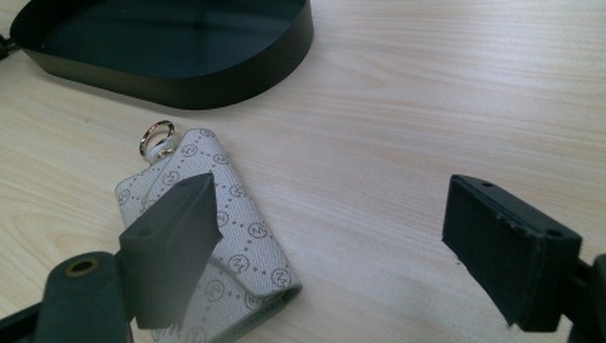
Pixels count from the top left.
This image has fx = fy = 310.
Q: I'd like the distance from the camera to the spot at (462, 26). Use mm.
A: 224 millimetres.
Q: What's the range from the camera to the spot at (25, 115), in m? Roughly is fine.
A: 0.25 metres.
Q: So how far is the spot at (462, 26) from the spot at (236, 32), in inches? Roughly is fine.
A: 7 inches.
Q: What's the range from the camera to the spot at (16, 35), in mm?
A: 284 millimetres.
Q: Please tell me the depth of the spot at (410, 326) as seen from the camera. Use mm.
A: 128 millimetres.
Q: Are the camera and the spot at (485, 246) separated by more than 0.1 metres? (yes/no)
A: No.
